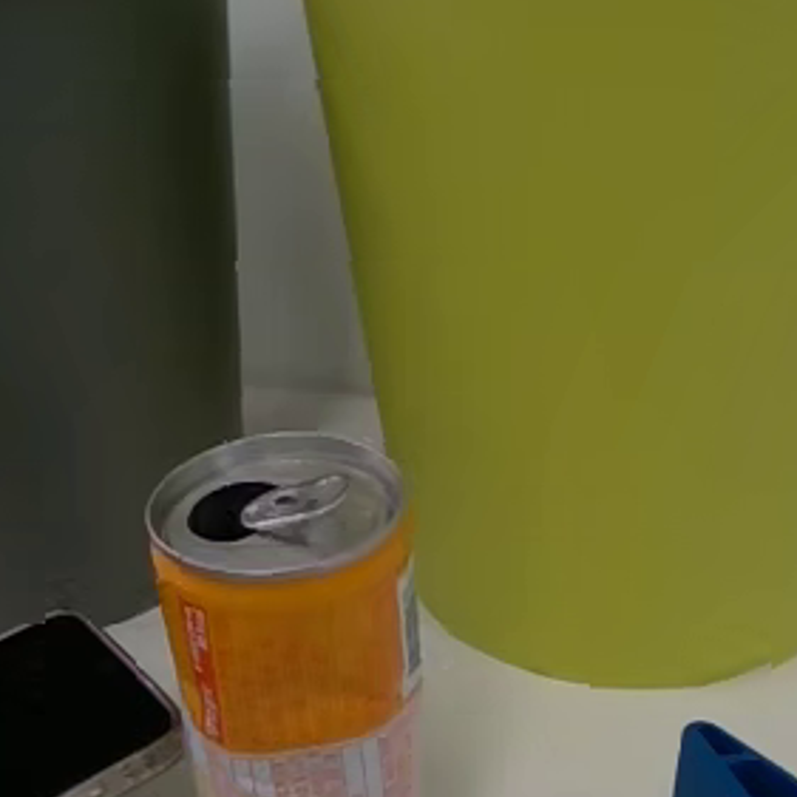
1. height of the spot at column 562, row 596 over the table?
About 35 millimeters
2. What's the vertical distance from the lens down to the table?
About 249 millimeters
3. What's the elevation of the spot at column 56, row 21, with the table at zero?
About 211 millimeters
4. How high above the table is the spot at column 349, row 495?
About 131 millimeters
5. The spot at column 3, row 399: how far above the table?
About 102 millimeters
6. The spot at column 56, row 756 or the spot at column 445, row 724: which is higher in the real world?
The spot at column 56, row 756
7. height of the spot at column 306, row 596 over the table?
About 125 millimeters
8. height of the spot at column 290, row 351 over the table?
About 18 millimeters
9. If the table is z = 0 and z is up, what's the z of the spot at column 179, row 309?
About 112 millimeters
